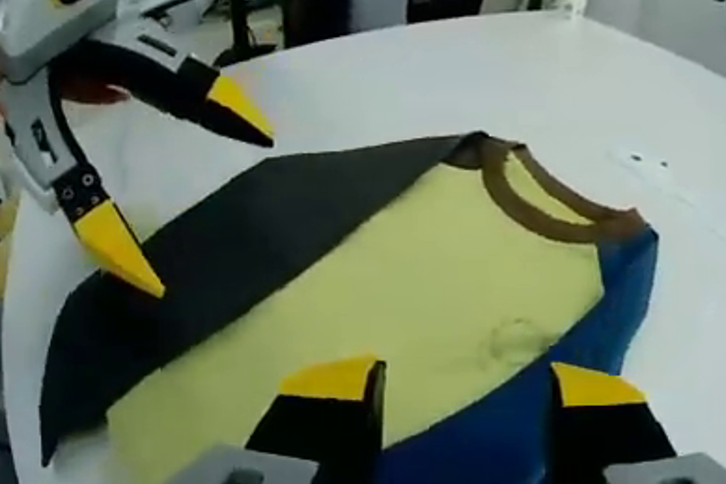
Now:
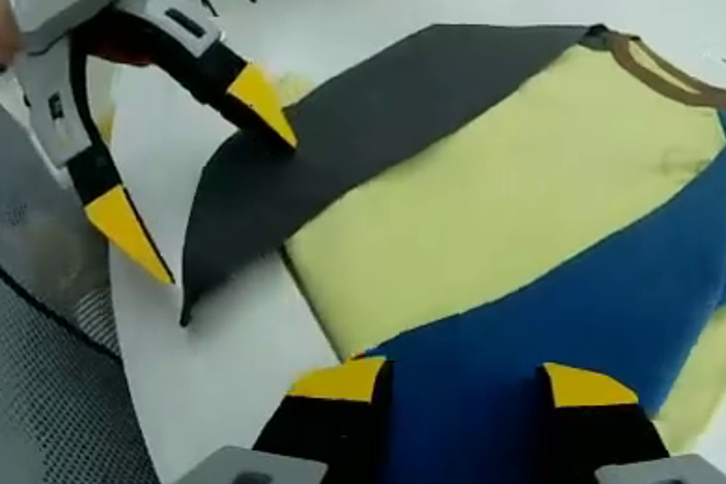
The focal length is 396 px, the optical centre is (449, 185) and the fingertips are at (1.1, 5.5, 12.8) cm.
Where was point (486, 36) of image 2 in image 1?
[331, 166]
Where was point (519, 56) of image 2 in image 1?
[364, 190]
